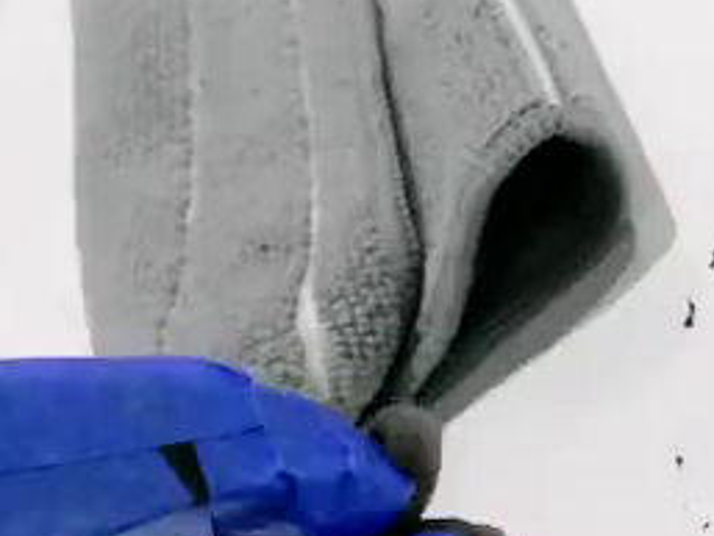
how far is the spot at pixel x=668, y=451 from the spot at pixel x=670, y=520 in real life 0.010 m
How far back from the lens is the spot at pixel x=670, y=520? 0.154 m
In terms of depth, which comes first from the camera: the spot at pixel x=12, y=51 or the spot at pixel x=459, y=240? The spot at pixel x=459, y=240
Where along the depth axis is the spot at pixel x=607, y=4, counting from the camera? 0.203 m
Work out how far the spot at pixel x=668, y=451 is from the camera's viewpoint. 0.159 m
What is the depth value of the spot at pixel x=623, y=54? 0.195 m
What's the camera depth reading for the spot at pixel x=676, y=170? 0.178 m
